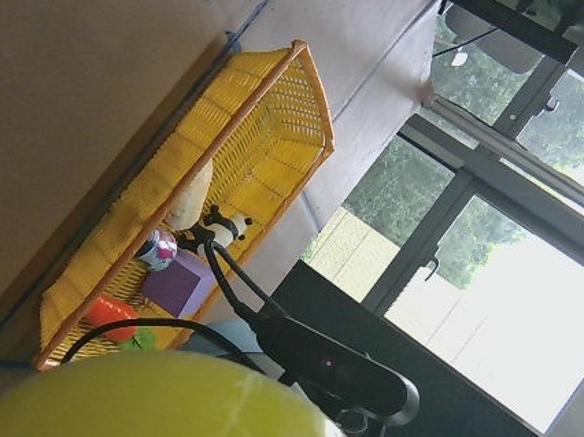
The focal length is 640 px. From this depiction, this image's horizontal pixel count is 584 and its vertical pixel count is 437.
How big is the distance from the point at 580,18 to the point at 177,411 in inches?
47.07

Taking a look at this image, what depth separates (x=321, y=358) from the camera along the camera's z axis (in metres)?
0.305

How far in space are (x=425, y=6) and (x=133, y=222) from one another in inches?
26.34

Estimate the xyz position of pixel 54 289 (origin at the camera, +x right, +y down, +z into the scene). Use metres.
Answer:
(-0.229, 0.069, 0.617)

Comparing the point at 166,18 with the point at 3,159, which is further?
the point at 166,18

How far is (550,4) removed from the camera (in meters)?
1.172

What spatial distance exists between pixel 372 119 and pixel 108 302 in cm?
67.4

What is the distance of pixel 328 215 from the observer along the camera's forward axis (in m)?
1.341

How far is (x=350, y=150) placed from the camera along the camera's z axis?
1.194 meters

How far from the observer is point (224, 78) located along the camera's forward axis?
2.127 ft

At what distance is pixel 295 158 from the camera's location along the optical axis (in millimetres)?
871

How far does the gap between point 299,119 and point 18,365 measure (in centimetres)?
43.3

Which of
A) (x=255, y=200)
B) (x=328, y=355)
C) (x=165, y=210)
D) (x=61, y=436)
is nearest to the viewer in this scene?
(x=61, y=436)

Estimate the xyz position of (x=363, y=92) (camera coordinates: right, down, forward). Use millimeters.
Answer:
(119, -207, 1062)

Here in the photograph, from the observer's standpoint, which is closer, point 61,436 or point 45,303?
point 61,436

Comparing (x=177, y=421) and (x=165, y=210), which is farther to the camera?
(x=165, y=210)

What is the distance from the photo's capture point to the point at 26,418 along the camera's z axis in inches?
6.08

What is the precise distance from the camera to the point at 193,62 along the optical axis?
0.614 metres

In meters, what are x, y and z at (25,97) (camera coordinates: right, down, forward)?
(-0.189, -0.085, 0.465)

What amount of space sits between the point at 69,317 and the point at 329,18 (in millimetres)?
467

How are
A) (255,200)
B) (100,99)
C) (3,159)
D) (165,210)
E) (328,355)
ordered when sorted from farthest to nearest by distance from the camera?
(255,200), (165,210), (100,99), (3,159), (328,355)

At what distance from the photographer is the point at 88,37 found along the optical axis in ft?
1.586

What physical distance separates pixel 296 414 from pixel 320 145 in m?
0.717
